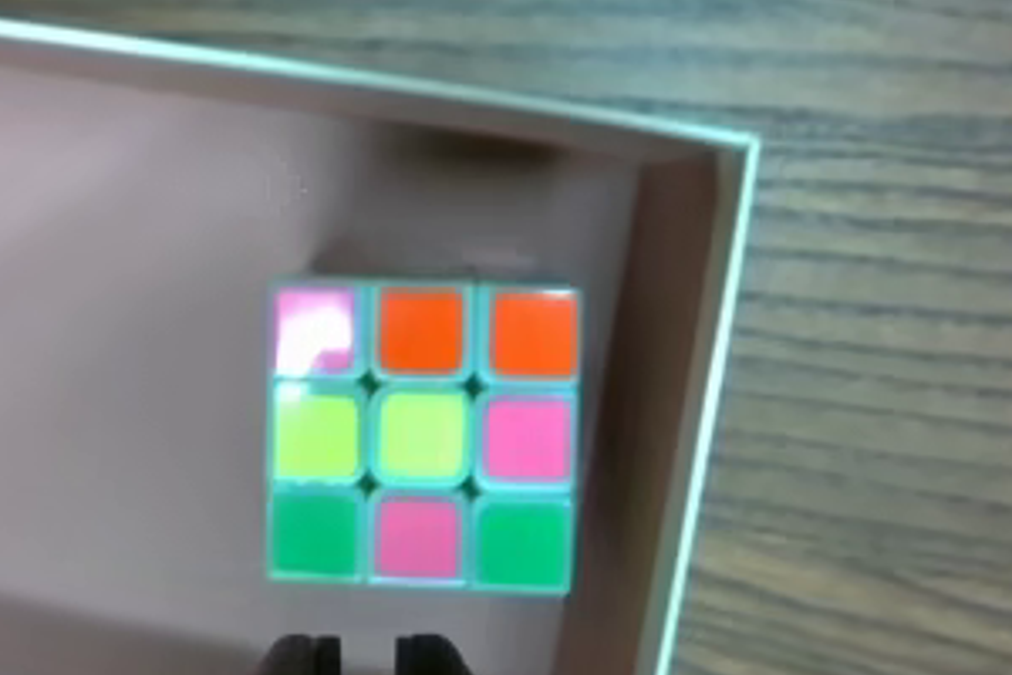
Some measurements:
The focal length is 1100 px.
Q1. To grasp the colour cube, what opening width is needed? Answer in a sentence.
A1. Width-wise, the colour cube comes in at 5.4 cm.

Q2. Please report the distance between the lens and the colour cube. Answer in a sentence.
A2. Seen from the camera, the colour cube lies at a depth of 19.3 cm.

